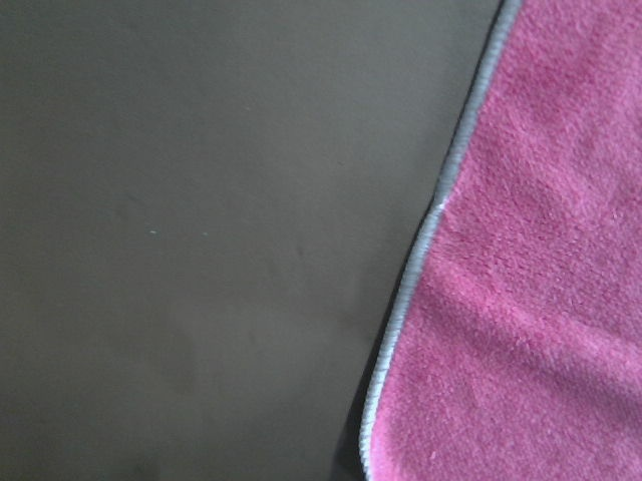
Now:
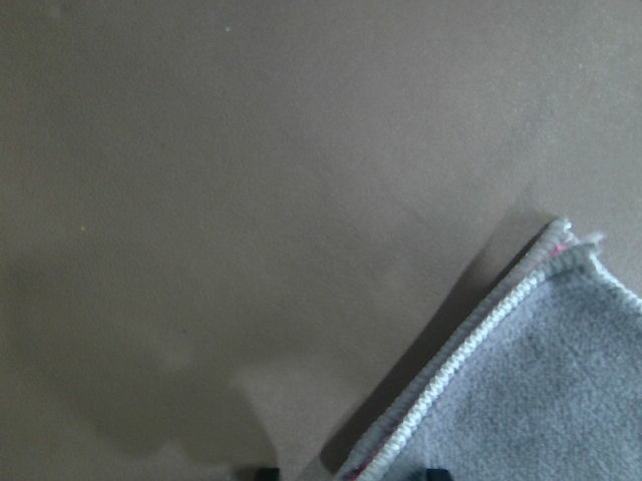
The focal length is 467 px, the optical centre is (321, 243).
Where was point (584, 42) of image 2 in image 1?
out of view
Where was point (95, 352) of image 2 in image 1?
[280, 198]
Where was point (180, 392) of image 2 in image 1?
[348, 212]
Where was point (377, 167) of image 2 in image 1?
out of view
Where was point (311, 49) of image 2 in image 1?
out of view
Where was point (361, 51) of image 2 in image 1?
out of view
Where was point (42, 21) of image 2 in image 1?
out of view
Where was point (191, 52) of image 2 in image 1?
out of view
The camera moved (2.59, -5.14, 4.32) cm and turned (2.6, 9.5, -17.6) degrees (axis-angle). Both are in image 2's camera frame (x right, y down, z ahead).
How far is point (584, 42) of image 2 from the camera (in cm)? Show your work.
Match in image 1: out of view, so can't triangulate
Estimated depth ≈ 16.1 cm
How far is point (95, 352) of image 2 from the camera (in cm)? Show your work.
Match in image 1: (280, 198)
Lens distortion: small
With the camera's turn undone = (280, 198) rotated by (-2.6, -9.5, 17.6) degrees = (214, 196)
Disparity in y = 196 − 352 = -156 px
Pixels from centre = 196 − 243 = -47 px
Depth = (focal length × move down − pixels from centre × move ahead) / disparity = (467 × (-5.14) − (-47) × 4.32) / (-156) = (-2400.38 − (-203.04)) / (-156) = -2197.34 / (-156) = 14.1 cm
